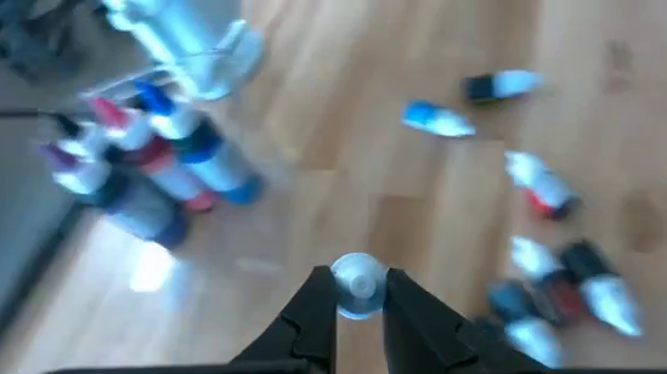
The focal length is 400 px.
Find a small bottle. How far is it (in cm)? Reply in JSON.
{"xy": [614, 309], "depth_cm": 18.3}
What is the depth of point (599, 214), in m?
0.221
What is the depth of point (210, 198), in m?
0.331
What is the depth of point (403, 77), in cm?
34.0
